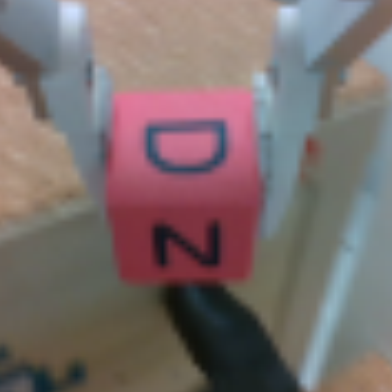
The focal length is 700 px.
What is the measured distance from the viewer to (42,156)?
26.1 cm

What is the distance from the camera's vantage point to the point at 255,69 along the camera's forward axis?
32.3 centimetres

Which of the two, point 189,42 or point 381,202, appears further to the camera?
point 381,202

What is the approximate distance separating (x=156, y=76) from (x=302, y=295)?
0.173 meters

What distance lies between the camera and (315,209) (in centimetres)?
35.1

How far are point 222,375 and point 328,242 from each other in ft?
0.416

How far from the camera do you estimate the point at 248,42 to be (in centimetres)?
33.9

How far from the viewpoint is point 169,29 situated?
33.9cm

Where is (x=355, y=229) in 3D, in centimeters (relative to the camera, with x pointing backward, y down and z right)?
(-77.4, 3.7, 17.7)

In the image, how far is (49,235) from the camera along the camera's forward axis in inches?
9.79

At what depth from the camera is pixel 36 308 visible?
0.891 ft

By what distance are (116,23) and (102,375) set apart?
16.9 centimetres

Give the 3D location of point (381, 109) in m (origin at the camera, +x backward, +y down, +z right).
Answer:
(-0.326, -0.041, 0.087)

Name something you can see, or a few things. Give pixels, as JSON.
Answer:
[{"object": "pink block", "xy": [182, 182]}]

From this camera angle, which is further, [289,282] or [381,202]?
[381,202]

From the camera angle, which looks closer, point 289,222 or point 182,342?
point 182,342

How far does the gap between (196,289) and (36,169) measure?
90 millimetres

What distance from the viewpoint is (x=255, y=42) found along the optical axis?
13.37 inches
